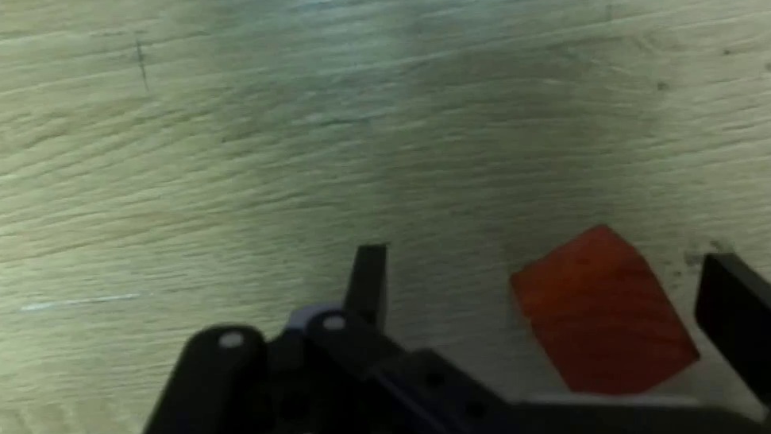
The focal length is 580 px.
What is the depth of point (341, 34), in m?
0.189
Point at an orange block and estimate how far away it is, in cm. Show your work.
Pixel: (595, 307)
Edges: (545, 352), (659, 285)
Apparent size = √((659 − 545)² + (352 − 285)²) = 132 px
Physical size ≈ 3.9 cm
Distance = focal length × physical size / apparent size = 580 × 3.9 / 132 = 17.1 cm
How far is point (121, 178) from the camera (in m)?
0.198
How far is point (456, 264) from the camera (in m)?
0.204
